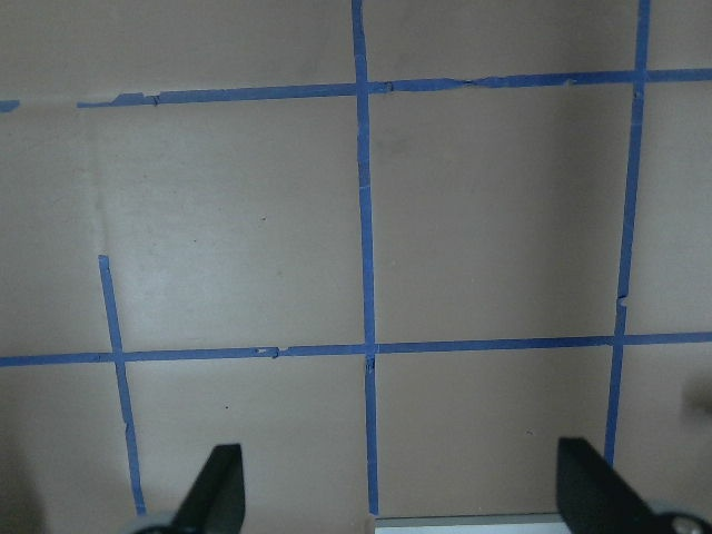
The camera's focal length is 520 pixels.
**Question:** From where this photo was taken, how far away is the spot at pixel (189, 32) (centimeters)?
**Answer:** approx. 44.0cm

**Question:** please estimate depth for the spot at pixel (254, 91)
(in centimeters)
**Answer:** approx. 45.0cm

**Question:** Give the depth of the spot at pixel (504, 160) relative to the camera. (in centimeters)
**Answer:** approx. 46.1cm

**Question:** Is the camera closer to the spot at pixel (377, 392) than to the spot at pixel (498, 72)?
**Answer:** no

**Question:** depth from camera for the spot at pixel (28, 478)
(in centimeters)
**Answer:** approx. 54.1cm

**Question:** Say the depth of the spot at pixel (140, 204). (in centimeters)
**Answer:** approx. 47.3cm

